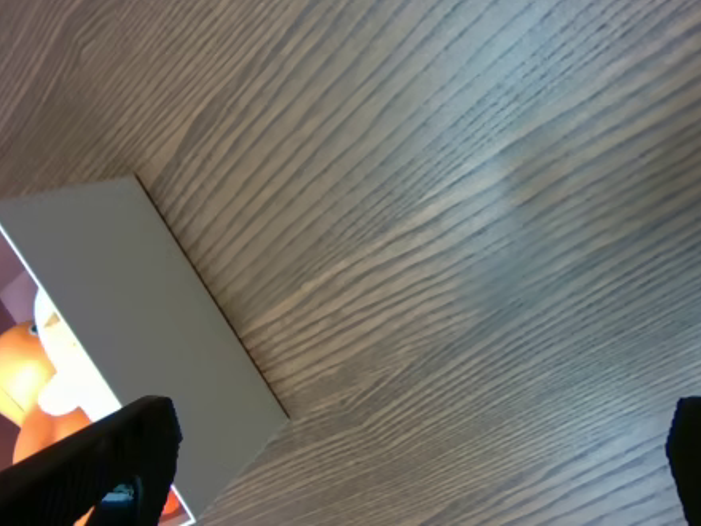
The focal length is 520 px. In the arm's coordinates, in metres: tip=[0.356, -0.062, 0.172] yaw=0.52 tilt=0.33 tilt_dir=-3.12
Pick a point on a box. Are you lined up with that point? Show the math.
Box: pixel (75, 244)
Where the gripper would land: (521, 214)
Error right in the image: about -0.225 m
Error up in the image: about -0.018 m
Image right, in the arm's axes = (cos(yaw), sin(yaw)) = (cos(0.52), sin(0.52)) = (0.868, 0.497)
Image up, in the arm's axes = (-sin(yaw), cos(yaw)) = (-0.497, 0.868)
Move = error right * image right + error up * image up = -0.225 * (0.868, 0.497) + (-0.018) * (-0.497, 0.868) = (-0.186, -0.127) m
Goal = tip + move = (0.356, -0.062) + (-0.186, -0.127) = (0.170, -0.189) m
Length of the move = sqrt((-0.186)^2 + (-0.127)^2) = 0.225 m
Lined up (within 0.02 m)? 0.225 >= 0.02, so no
